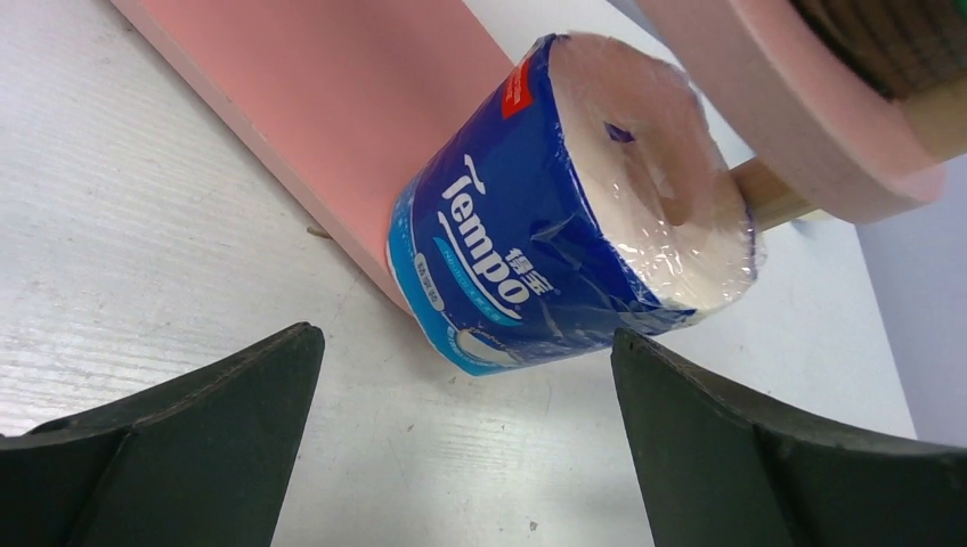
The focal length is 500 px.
Relative to my fingers, the roll near <573, 233> is on my right.
The forward offset of the roll near <573, 233> from the gripper's fingertips along the gripper's pointing direction is 0.7 inches.
